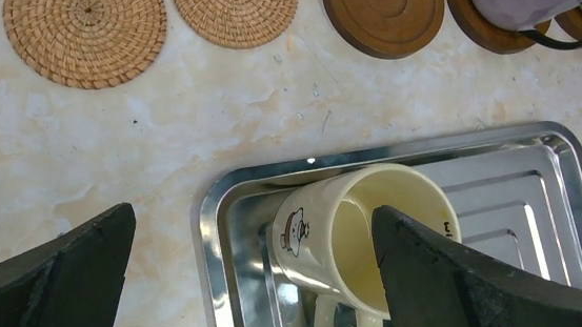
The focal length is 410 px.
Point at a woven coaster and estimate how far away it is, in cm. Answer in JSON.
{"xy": [84, 11], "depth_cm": 28.3}
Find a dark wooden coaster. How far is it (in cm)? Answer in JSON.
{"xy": [501, 41], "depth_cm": 36.1}
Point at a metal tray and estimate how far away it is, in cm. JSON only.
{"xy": [510, 181], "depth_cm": 35.2}
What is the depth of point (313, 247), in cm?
21.7
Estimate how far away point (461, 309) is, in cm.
8.5
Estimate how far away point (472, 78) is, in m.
0.360
